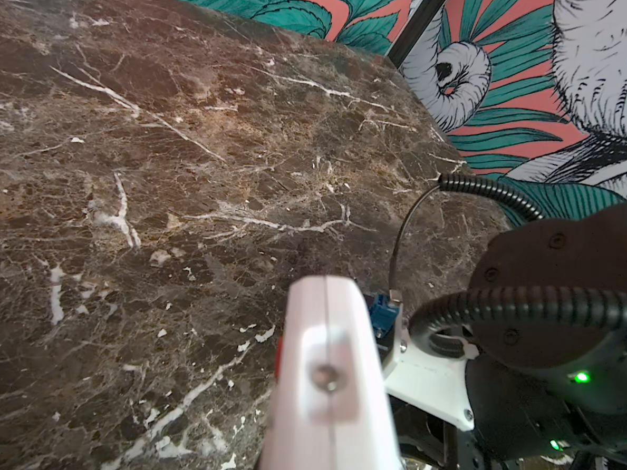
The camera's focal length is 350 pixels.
### Would you say the surface at (x=234, y=110) sits under 630mm away from the camera? Answer yes or no.
Yes.

### Depth reading at the surface at (x=15, y=118)?
290mm.

### Which one is more in the foreground, the surface at (x=456, y=161) or the surface at (x=247, y=343)?
The surface at (x=247, y=343).

### Could you estimate how far the surface at (x=349, y=211) is from the camera?
435mm.

### How long would a straight line from the surface at (x=349, y=211) to the surface at (x=456, y=161) be?
354mm.

### How far does the surface at (x=444, y=419) lie from the point of view of this shot?
195mm.

